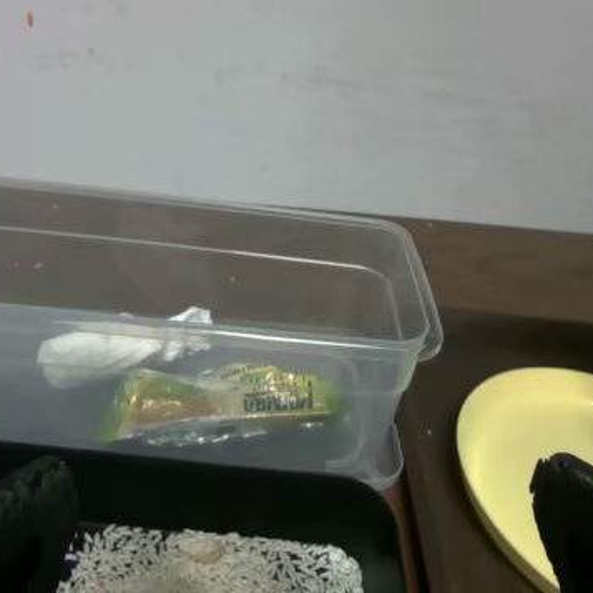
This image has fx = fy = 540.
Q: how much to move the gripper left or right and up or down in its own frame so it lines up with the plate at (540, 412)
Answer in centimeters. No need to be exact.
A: right by 16, then down by 16
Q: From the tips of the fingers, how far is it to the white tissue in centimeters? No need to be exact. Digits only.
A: 19
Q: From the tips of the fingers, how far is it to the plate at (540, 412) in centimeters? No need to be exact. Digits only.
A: 31
